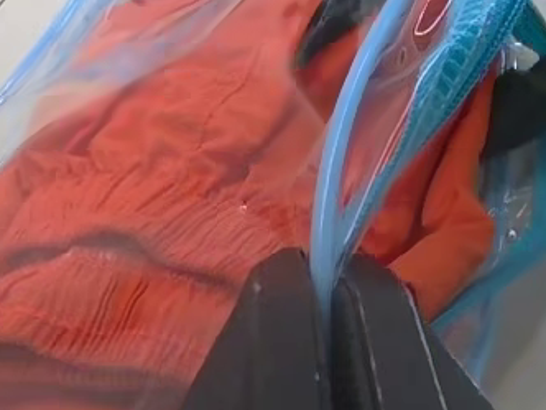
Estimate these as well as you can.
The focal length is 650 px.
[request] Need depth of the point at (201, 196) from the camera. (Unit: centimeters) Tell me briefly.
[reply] From where the picture was taken, the point at (201, 196) is about 15.2cm away.
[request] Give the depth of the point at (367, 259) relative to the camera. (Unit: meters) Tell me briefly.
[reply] The camera sees the point at (367, 259) at a depth of 0.086m.
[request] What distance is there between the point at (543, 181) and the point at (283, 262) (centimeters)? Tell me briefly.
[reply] Taking depth into account, the point at (543, 181) and the point at (283, 262) are 12.7cm apart.
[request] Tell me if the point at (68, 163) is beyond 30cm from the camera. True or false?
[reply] False.
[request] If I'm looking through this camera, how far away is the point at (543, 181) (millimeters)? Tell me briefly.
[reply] The distance between the lens and the point at (543, 181) is 185mm.
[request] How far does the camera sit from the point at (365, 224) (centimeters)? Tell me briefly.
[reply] The point at (365, 224) sits 9.4cm from the camera.
